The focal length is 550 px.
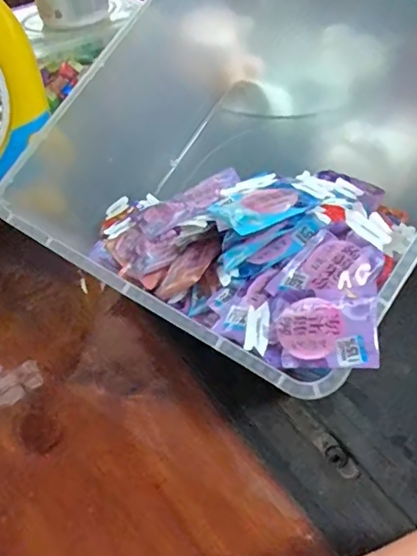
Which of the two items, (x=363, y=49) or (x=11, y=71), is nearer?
(x=11, y=71)

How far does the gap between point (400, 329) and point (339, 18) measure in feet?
1.194

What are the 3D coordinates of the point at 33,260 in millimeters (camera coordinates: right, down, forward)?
(-218, -23, 690)

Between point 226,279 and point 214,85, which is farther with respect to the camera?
point 214,85

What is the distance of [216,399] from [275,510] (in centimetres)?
9.9

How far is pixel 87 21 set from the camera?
66.4 centimetres

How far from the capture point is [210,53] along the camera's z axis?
573 mm

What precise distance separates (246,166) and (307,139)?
0.072 metres

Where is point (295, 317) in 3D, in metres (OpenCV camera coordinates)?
(0.052, 0.023, 0.331)

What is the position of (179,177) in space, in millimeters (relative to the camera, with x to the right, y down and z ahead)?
(-30, -104, 565)

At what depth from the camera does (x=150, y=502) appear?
0.379 m

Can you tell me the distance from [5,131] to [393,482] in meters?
0.456

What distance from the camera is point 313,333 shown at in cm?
32.0

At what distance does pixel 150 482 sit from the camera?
38.9 centimetres

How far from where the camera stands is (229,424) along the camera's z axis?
428mm

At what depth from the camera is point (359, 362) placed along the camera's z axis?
305 mm

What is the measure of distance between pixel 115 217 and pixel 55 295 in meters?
0.261

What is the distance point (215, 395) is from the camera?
1.475 ft

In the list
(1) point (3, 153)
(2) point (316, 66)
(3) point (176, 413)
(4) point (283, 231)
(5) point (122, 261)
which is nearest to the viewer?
(4) point (283, 231)

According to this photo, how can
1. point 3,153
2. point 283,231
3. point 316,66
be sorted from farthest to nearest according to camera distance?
point 316,66 → point 3,153 → point 283,231

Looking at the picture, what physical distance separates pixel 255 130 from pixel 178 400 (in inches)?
11.03

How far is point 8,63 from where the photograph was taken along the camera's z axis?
52.1 cm

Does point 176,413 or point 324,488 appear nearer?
point 324,488
